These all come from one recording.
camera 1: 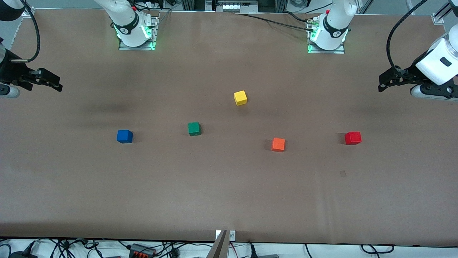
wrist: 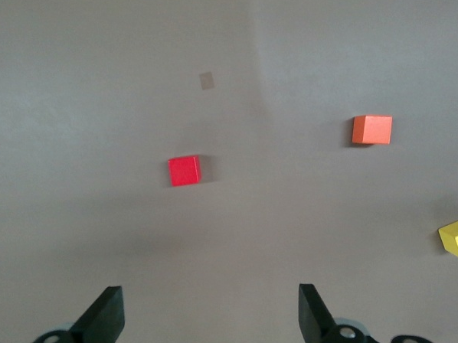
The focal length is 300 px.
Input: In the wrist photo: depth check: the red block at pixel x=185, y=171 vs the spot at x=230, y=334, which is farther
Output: The spot at x=230, y=334
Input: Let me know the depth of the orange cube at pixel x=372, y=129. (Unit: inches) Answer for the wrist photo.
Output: Around 20.3 inches
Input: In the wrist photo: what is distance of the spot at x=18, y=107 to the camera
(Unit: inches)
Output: Around 22.1 inches
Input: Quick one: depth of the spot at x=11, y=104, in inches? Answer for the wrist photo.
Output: Around 22.1 inches
